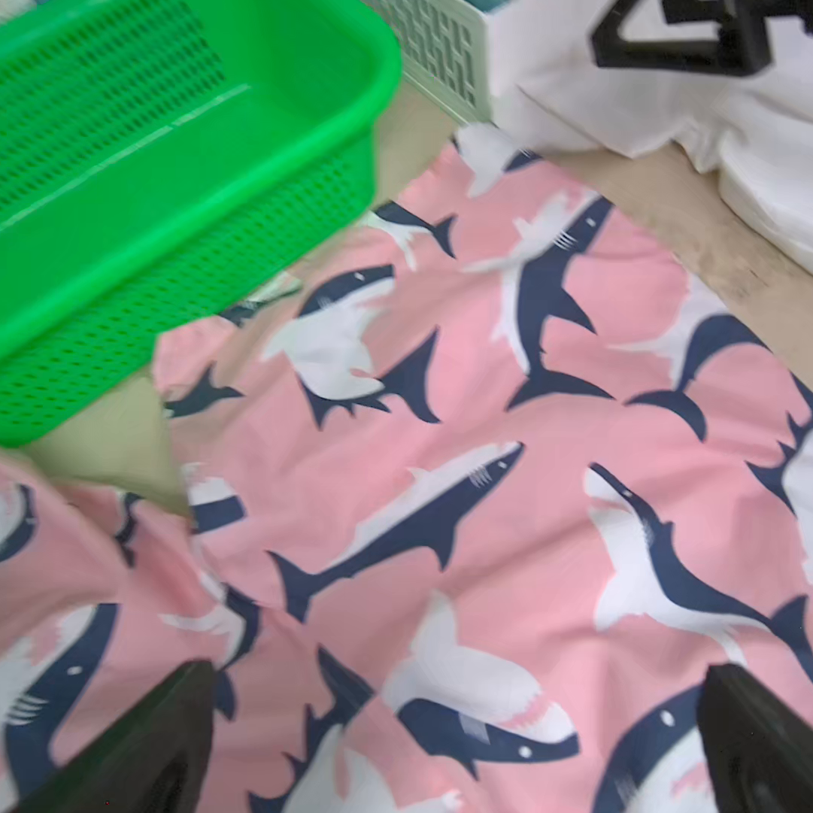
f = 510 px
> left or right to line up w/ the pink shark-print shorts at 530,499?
Right, as far as I can tell.
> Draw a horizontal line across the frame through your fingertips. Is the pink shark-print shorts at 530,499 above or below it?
In the frame, the pink shark-print shorts at 530,499 is above the fingertips.
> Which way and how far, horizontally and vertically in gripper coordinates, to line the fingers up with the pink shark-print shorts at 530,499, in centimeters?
Go 3.2 cm to the right and 8.0 cm down.
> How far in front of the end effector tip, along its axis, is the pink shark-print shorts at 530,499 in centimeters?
16.0 cm from the fingertips.
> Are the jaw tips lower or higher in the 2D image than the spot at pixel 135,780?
The jaw tips are higher in the 2D image.
